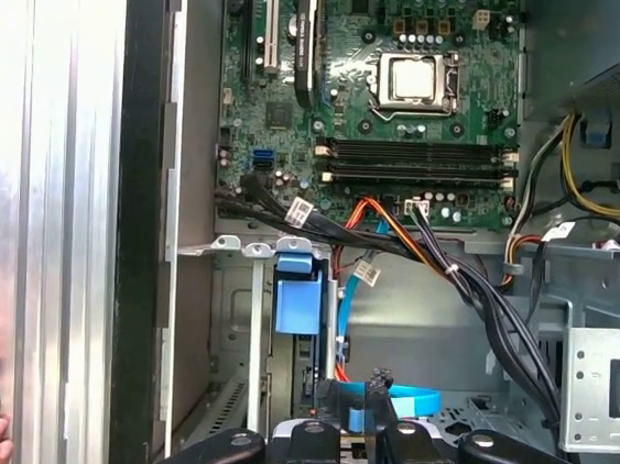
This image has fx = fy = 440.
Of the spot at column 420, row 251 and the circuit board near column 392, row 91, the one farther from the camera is the circuit board near column 392, row 91.
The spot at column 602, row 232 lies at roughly 0.347 m from the camera.
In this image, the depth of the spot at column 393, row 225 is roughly 0.307 m.
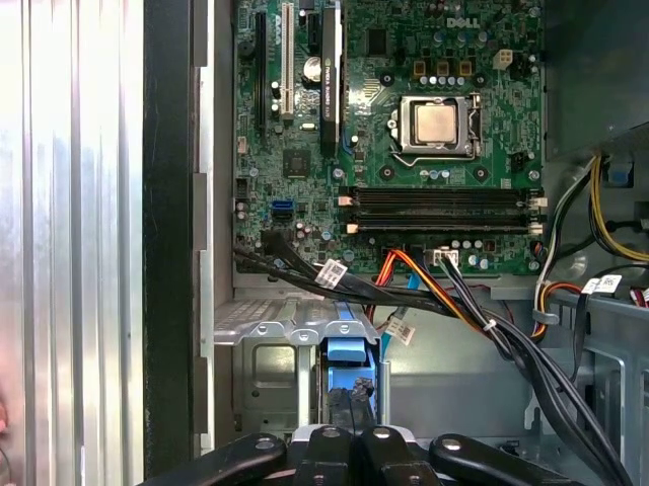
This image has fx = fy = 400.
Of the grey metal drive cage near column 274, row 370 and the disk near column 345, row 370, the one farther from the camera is the grey metal drive cage.
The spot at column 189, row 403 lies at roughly 0.159 m from the camera.
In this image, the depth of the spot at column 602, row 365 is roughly 0.313 m.
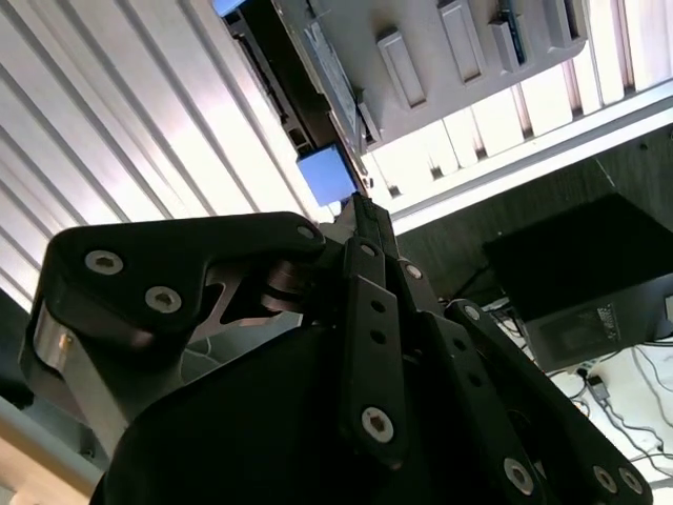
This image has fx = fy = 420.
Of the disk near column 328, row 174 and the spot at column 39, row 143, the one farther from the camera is the spot at column 39, row 143.
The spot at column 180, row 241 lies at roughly 0.088 m from the camera.
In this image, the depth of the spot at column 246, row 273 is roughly 0.099 m.
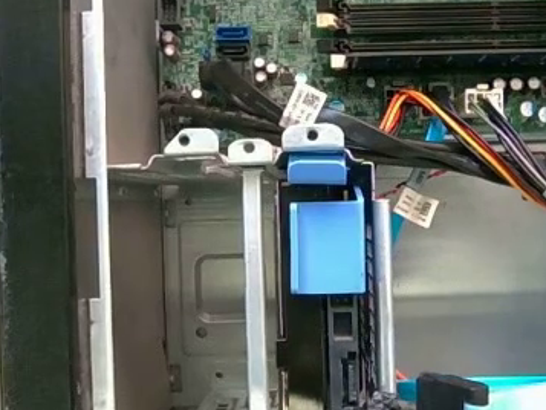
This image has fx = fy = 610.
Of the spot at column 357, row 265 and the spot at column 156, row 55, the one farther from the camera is the spot at column 156, row 55.
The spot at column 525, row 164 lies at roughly 0.251 m from the camera.
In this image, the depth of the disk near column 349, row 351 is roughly 0.175 m.
